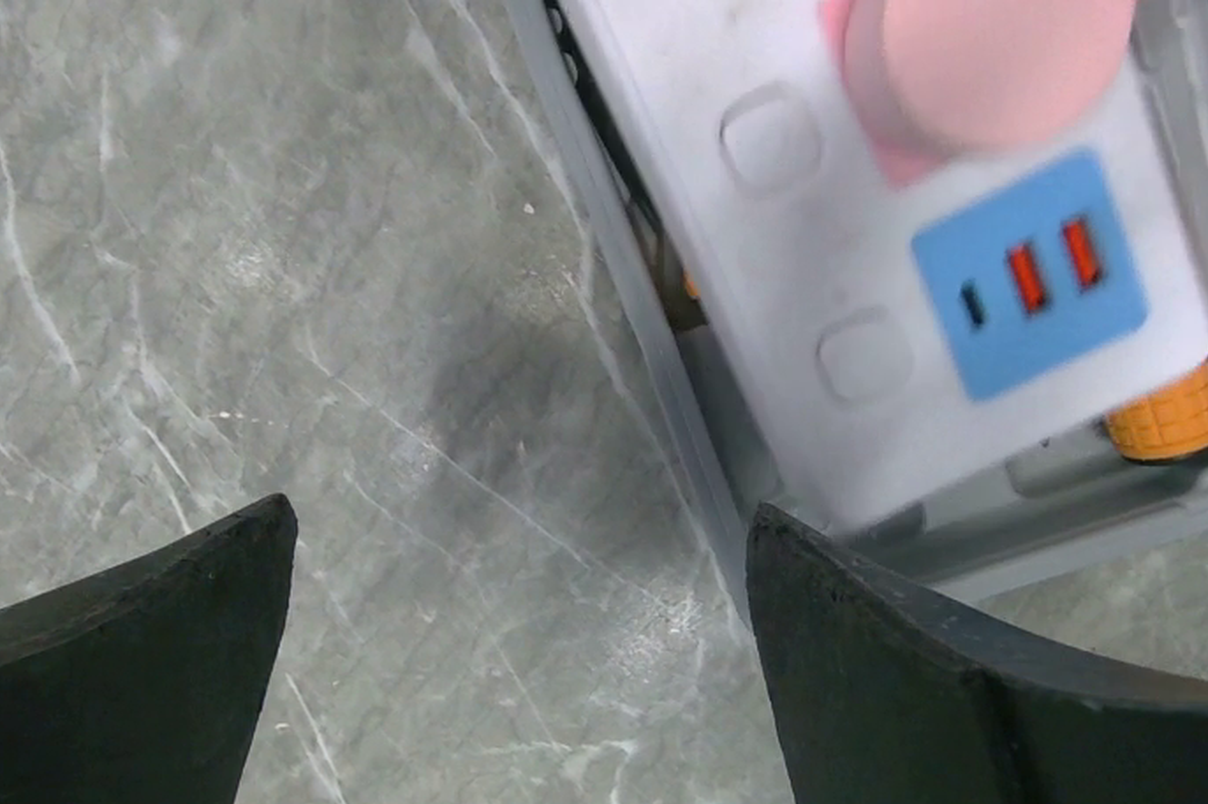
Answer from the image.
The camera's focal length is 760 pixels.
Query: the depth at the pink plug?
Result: Maybe 108 millimetres.
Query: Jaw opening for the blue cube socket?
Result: Around 33 millimetres, I'd say.
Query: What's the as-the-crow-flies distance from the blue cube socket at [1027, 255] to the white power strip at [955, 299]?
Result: I get 14 millimetres.
